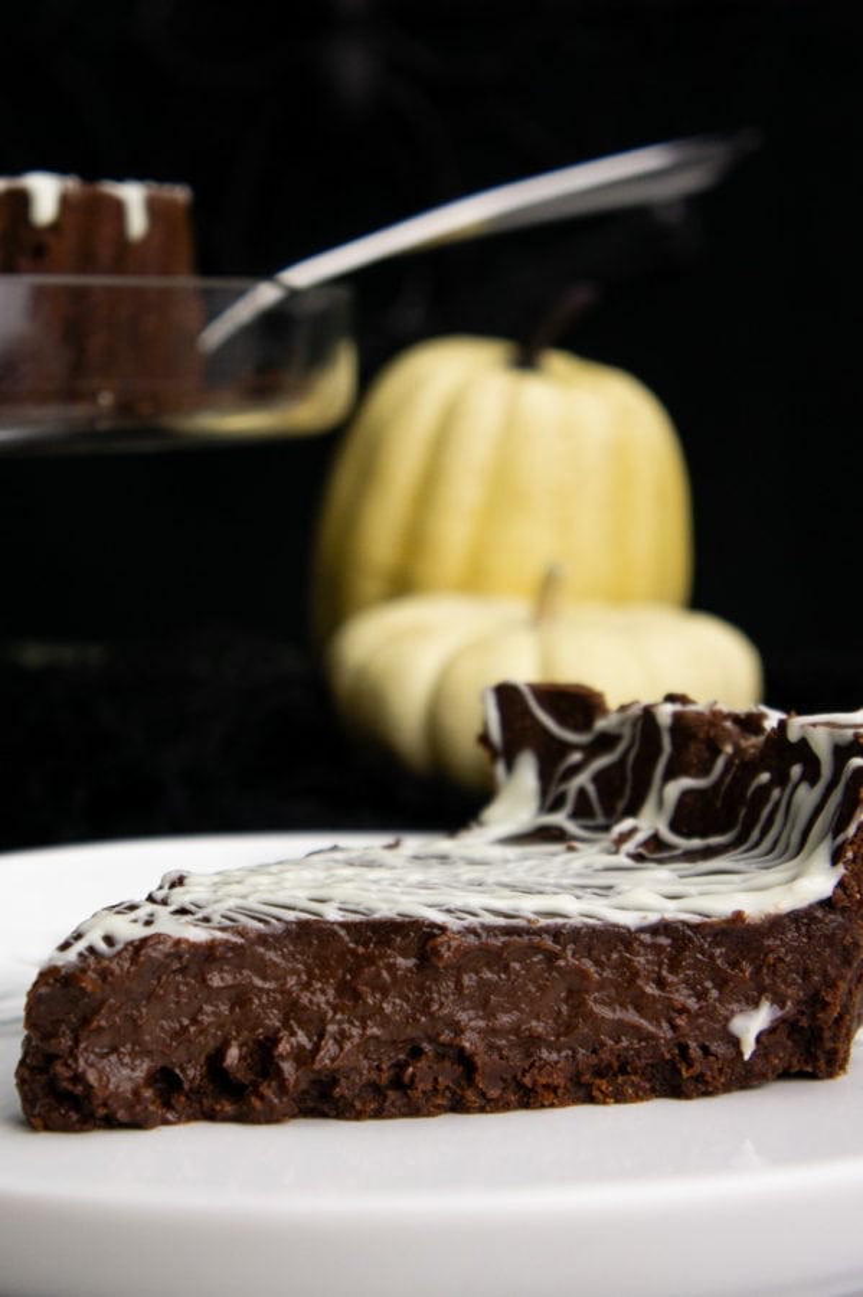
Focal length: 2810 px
How much distance separates the camera from the pale yellow pumpkin near x=503, y=637 in cm? Number only. 56.1
What's the biggest dimension of the pale yellow pumpkin near x=503, y=637 in cm? Number only. 8.5
What distance separates the pumpkin stem near x=556, y=323 from the camera in cm? Number only. 63.5
